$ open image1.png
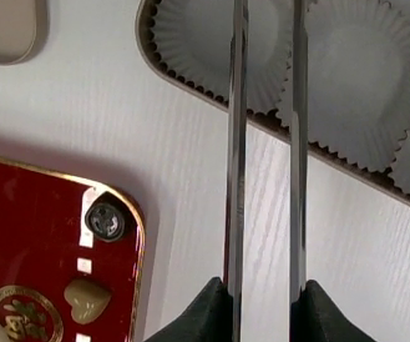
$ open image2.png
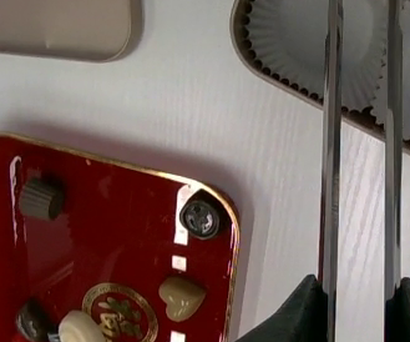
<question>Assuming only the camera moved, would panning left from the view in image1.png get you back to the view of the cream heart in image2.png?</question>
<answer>yes</answer>
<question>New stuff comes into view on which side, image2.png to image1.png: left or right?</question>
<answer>right</answer>
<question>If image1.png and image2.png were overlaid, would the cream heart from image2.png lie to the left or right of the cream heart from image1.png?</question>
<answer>right</answer>
